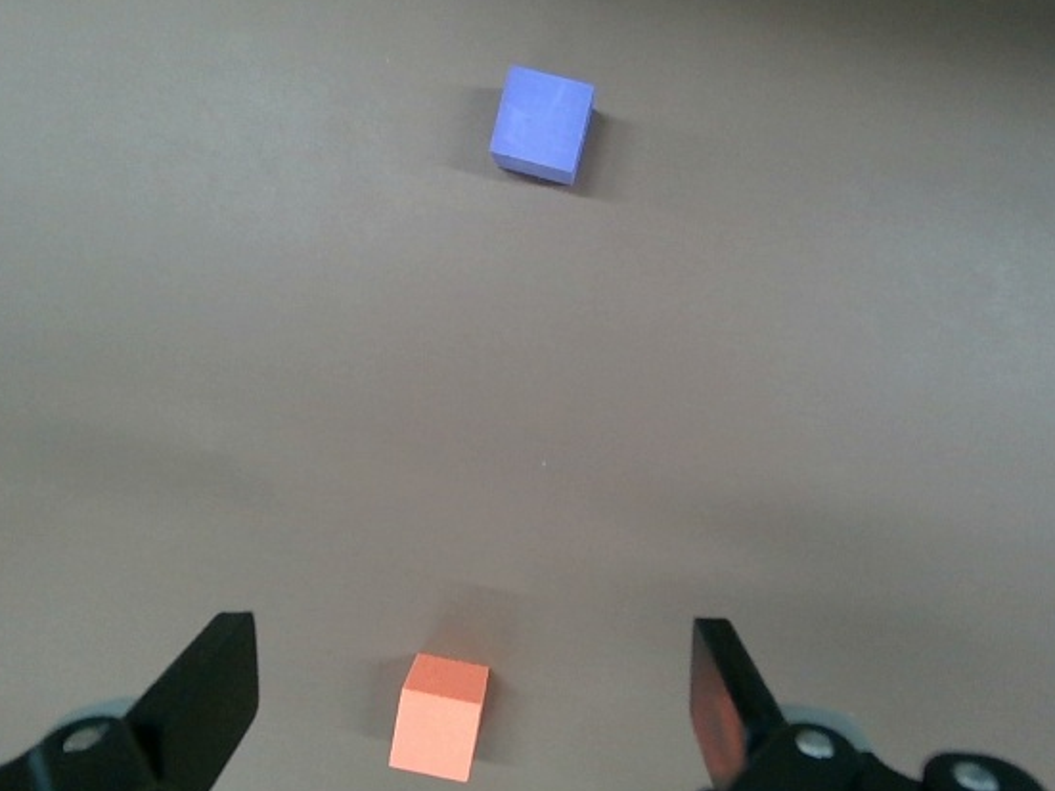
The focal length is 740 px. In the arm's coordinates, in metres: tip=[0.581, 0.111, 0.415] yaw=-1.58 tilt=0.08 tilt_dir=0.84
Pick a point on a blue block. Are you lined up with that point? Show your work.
Blue block: at (544, 119)
Spot straight below the gripper: (541, 402)
Gap right in the image ~ 0.006 m
Gap up in the image ~ 0.200 m
Image right, in the arm's axes = (cos(yaw), sin(yaw)) = (cos(-1.58), sin(-1.58)) = (-0.009, -1.000)
Image up, in the arm's axes = (-sin(yaw), cos(yaw)) = (1.000, -0.009)
Move = gap right * image right + gap up * image up = 0.006 * (-0.009, -1.000) + 0.200 * (1.000, -0.009) = (0.200, -0.008) m
Target = tip + move = (0.581, 0.111) + (0.200, -0.008) = (0.781, 0.103) m
Length of the move = sqrt(0.200**2 + (-0.008)**2) = 0.200 m
Lined up (within 0.02 m)? 0.200 >= 0.02, so no
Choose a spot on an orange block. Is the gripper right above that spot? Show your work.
Orange block: at (445, 692)
Spot straight below the gripper: (541, 402)
Gap right in the image ~ -0.074 m
Gap up in the image ~ -0.215 m
Image right, in the arm's axes = (cos(yaw), sin(yaw)) = (cos(-1.58), sin(-1.58)) = (-0.009, -1.000)
Image up, in the arm's axes = (-sin(yaw), cos(yaw)) = (1.000, -0.009)
Move = gap right * image right + gap up * image up = -0.074 * (-0.009, -1.000) + (-0.215) * (1.000, -0.009) = (-0.214, 0.076) m
Target = tip + move = (0.581, 0.111) + (-0.214, 0.076) = (0.367, 0.187) m
Length of the move = sqrt((-0.214)**2 + 0.076**2) = 0.227 m
Lined up (within 0.02 m)? 0.227 >= 0.02, so no
